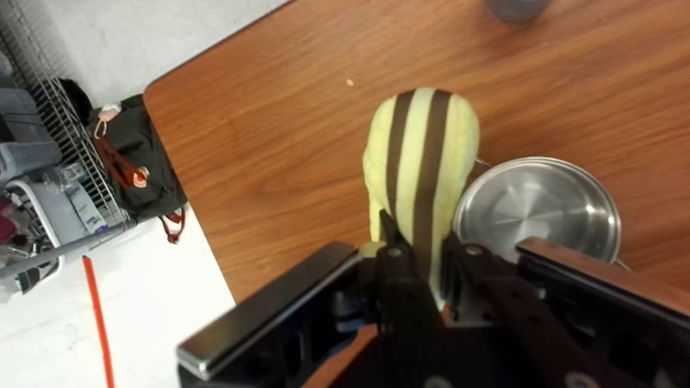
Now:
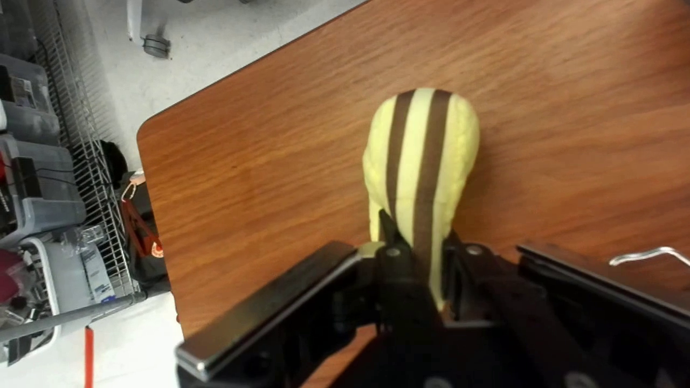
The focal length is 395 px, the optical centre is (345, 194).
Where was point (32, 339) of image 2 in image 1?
[40, 270]
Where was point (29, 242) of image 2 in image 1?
[14, 185]
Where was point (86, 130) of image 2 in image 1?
[41, 69]
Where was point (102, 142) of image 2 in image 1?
[60, 80]
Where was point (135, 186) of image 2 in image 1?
[105, 123]
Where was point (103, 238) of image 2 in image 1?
[84, 175]
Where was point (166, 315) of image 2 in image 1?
[158, 237]
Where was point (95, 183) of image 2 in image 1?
[64, 123]
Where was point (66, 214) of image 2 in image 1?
[42, 155]
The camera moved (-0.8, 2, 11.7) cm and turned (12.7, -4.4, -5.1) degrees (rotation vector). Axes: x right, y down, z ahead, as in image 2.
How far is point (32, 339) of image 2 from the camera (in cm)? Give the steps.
Match in image 1: (40, 270)
Lens distortion: small
Without the rotation = (40, 270) rotated by (-12.7, 4.4, 5.1) degrees = (60, 332)
Disparity in x = 60 - 32 = 28 px
Pixels from centre = 60 - 345 = -285 px
Depth = (focal length · move right - pixels from centre · move ahead) / disparity = (395 · (-0.8) - (-285) · 11.7) / 28 = (-316 - (-3334.5)) / 28 = 3018.5 / 28 = 107.8 cm
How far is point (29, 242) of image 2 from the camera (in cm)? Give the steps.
Match in image 1: (14, 185)
Lens distortion: small
Without the rotation = (14, 185) rotated by (-12.7, 4.4, 5.1) degrees = (58, 244)
Disparity in x = 58 - 29 = 29 px
Pixels from centre = 58 - 345 = -287 px
Depth = (focal length · move right - pixels from centre · move ahead) / disparity = (395 · (-0.8) - (-287) · 11.7) / 29 = (-316 - (-3357.9)) / 29 = 3041.9 / 29 = 104.9 cm
